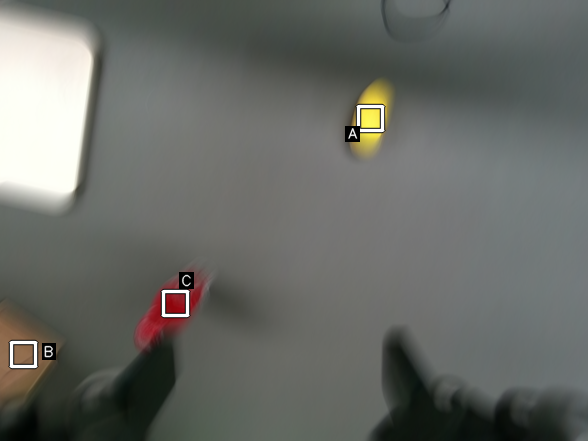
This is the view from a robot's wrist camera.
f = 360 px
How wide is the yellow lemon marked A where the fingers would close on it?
4.8 centimeters

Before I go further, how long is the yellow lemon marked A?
9.3 centimeters

